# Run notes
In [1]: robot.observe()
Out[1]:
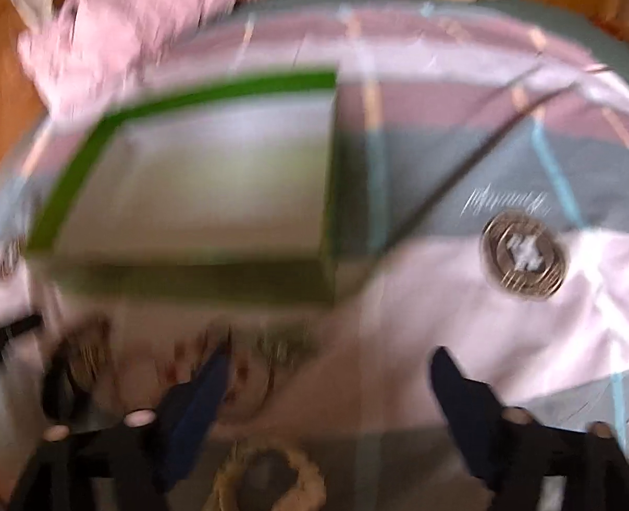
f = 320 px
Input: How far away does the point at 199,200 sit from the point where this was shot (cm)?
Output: 29.1
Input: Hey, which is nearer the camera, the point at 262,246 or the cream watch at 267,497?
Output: cream watch at 267,497
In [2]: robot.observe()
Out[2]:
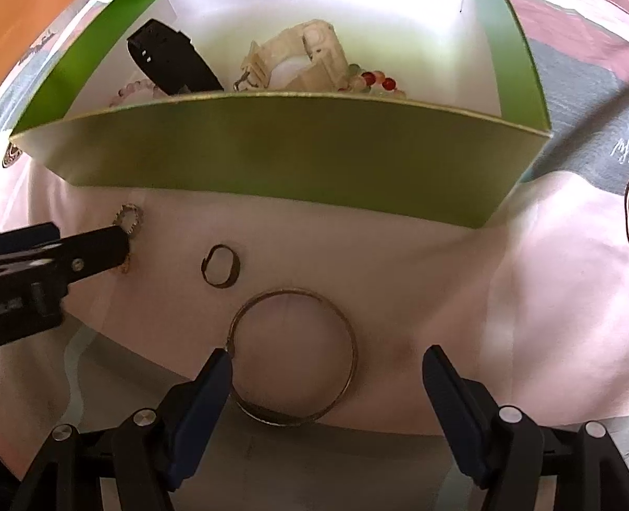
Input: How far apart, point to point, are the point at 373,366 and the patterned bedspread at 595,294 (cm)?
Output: 12.4
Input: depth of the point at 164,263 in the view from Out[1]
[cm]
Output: 17.9
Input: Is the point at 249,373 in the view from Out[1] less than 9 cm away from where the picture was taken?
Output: nope
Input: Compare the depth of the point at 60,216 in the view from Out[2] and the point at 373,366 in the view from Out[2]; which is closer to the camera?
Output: point at 373,366 in the view from Out[2]
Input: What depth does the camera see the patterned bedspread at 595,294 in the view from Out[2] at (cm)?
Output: 11.8
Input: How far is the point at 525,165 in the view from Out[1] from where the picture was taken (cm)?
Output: 27.1
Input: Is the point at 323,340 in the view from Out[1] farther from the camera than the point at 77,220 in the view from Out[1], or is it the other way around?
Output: point at 77,220 in the view from Out[1]
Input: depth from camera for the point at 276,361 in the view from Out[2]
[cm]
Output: 13.5
